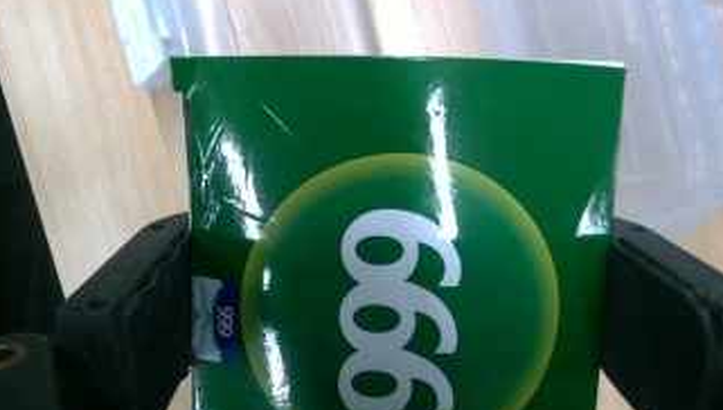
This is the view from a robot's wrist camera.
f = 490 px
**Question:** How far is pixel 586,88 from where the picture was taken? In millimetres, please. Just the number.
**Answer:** 80

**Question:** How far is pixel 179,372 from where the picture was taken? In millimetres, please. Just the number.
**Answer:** 81

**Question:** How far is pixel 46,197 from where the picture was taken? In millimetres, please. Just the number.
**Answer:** 285

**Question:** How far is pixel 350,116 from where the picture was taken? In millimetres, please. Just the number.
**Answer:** 80

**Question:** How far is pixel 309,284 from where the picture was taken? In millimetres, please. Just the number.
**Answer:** 83

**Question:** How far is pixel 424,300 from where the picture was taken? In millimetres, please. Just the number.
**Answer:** 83

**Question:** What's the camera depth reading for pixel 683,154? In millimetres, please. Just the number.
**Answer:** 293

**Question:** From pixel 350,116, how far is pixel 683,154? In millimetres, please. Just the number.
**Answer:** 287

